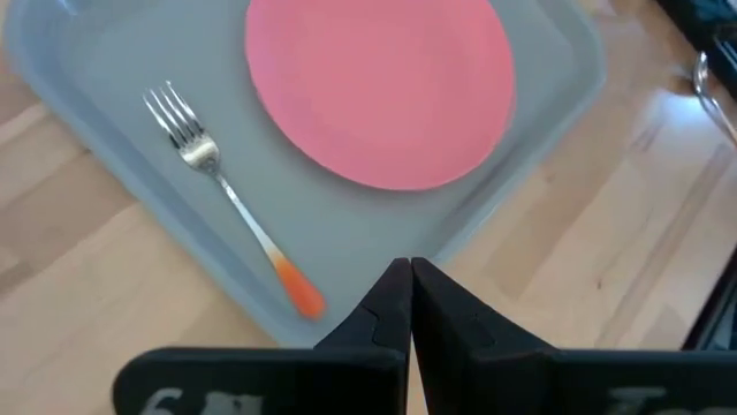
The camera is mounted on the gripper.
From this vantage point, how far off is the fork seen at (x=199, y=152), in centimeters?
Roughly 28.2 cm.
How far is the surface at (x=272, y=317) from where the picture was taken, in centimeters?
Roughly 26.7 cm.
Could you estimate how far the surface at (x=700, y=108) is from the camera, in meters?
0.478 m or so.
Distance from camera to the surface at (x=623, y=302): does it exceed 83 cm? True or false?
false
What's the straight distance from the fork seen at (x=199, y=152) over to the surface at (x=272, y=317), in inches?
About 5.3 in.
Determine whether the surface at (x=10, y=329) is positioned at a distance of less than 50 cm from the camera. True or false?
true
